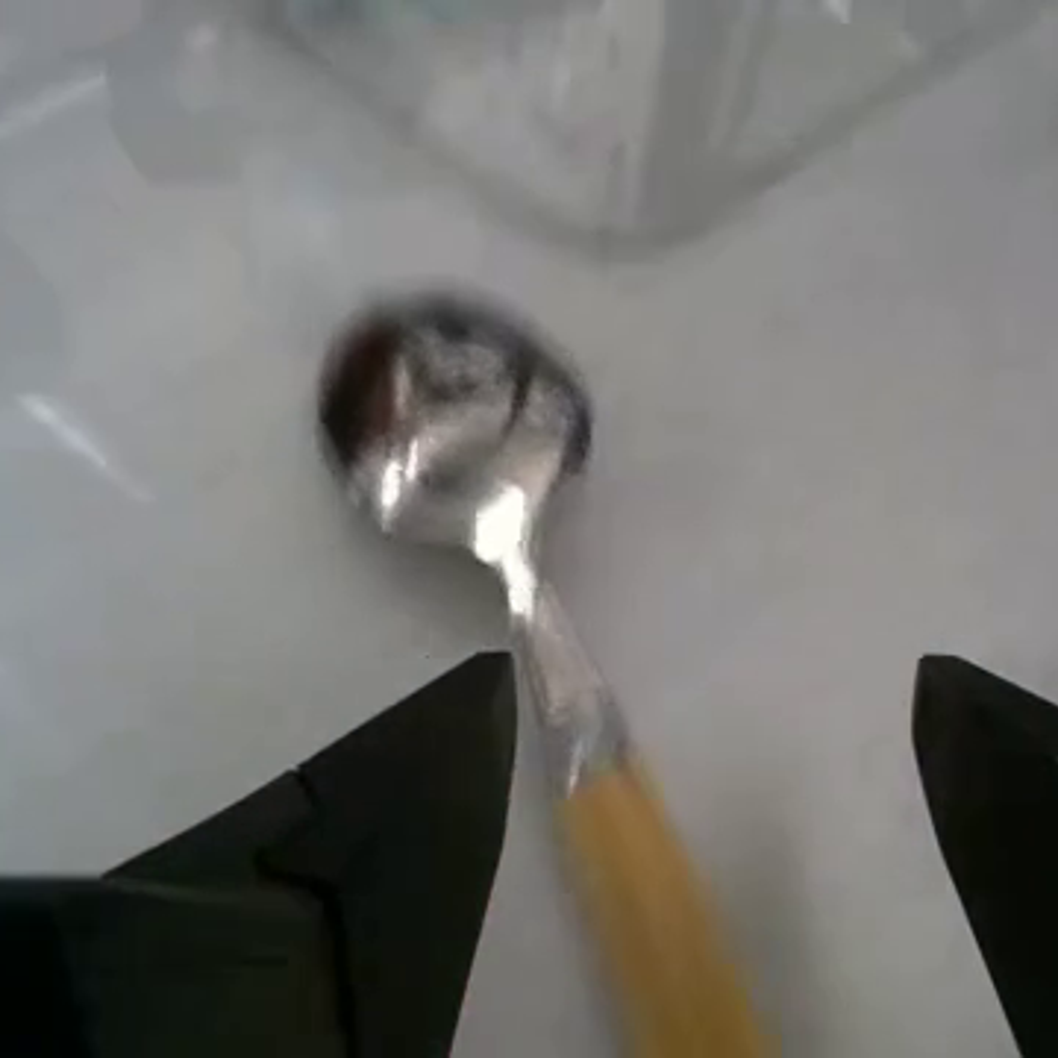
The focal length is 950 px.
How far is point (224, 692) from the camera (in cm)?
14.6
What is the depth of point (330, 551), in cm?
15.8
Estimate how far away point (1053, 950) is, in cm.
7.8
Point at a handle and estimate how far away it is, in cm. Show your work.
Pixel: (639, 886)
Edges: (568, 844), (660, 806)
Span in the image = √((660 − 568)² + (844 − 806)²) = 100 px
Actual span ≈ 1.4 cm
Distance = focal length × actual span / span in the image = 950 × 1.4 / 100 = 13.3 cm
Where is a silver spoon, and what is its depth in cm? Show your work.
Pixel: (451, 398)
Edges: (391, 300), (719, 931)
Span in the image = √((719 − 391)² + (931 − 300)²) = 711 px
Actual span ≈ 12.1 cm
Distance = focal length × actual span / span in the image = 950 × 12.1 / 711 = 16.2 cm
